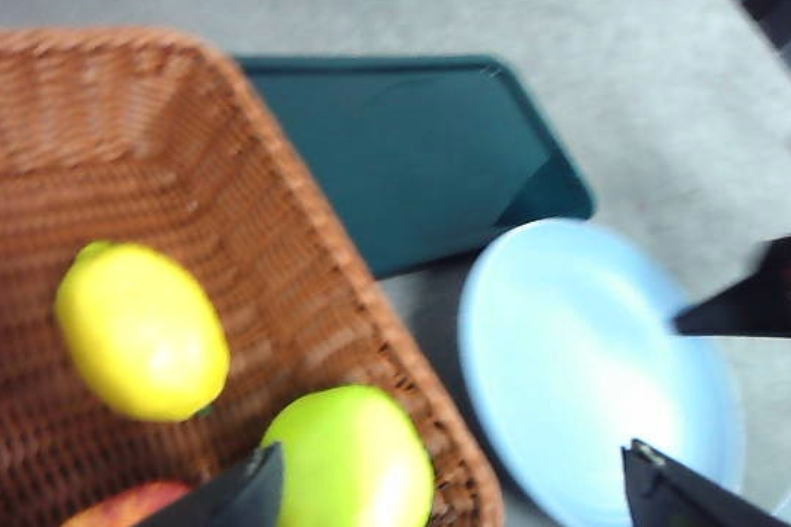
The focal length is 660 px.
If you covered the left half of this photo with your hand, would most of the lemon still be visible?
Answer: No.
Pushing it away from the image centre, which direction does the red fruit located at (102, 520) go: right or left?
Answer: Left.
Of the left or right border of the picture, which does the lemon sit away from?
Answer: Right.
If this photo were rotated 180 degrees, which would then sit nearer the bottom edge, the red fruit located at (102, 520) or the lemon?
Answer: The lemon.
